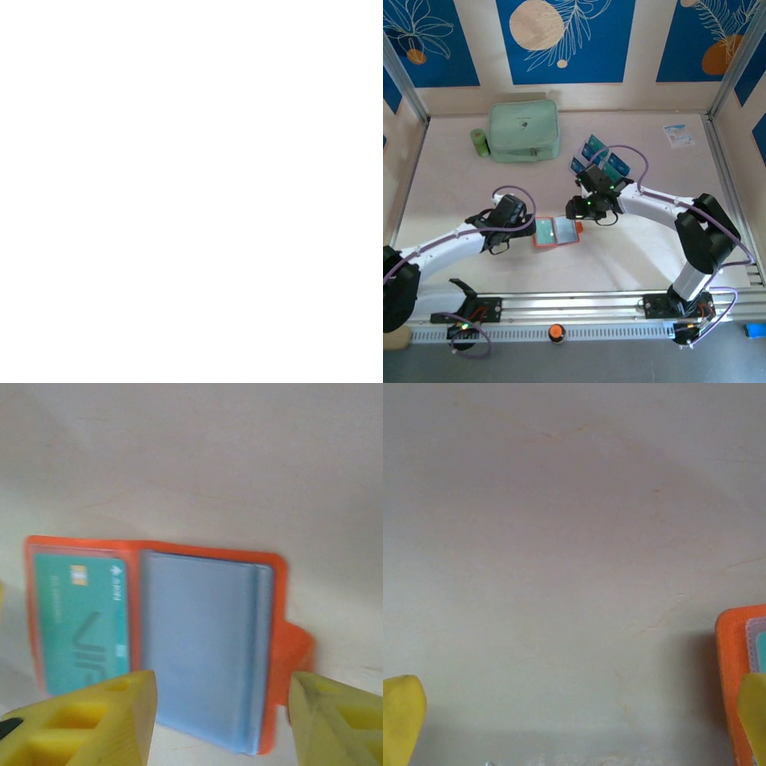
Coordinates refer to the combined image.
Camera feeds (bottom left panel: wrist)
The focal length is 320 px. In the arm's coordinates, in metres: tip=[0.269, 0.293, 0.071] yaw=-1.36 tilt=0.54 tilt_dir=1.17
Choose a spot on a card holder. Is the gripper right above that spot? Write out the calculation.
Card holder: pixel (276, 613)
Going straight down, the gripper lands at: (275, 630)
Gap right in the picture ≈ 0.000 m
Gap up in the picture ≈ 0.007 m
Picture right, in the arm's axes = (cos(yaw), sin(yaw)) = (cos(-1.36), sin(-1.36)) = (0.209, -0.978)
Picture up, in the arm's axes = (-sin(yaw), cos(yaw)) = (0.978, 0.209)
Move = gap right * picture right + gap up * picture up = 0.000 * (0.209, -0.978) + 0.007 * (0.978, 0.209) = (0.007, 0.001) m
Goal = tip + move = (0.269, 0.293) + (0.007, 0.001) = (0.276, 0.294) m
Length of the move = sqrt(0.007^2 + 0.001^2) = 0.007 m
Lined up (within 0.02 m)? 0.007 < 0.02, so yes
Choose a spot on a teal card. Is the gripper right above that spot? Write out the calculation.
Teal card: pixel (80, 621)
Going straight down, the gripper lands at: (275, 630)
Gap right in the picture ≈ -0.119 m
Gap up in the picture ≈ -0.013 m, after correcting for the viewing angle (in raw pixels, the point is above the landing spot)
Picture right, in the arm's axes = (cos(yaw), sin(yaw)) = (cos(-1.36), sin(-1.36)) = (0.209, -0.978)
Picture up, in the arm's axes = (-sin(yaw), cos(yaw)) = (0.978, 0.209)
Move = gap right * picture right + gap up * picture up = -0.119 * (0.209, -0.978) + (-0.013) * (0.978, 0.209) = (-0.038, 0.114) m
Goal = tip + move = (0.269, 0.293) + (-0.038, 0.114) = (0.231, 0.407) m
Length of the move = sqrt((-0.038)^2 + 0.114^2) = 0.120 m
Lined up (within 0.02 m)? 0.120 >= 0.02, so no
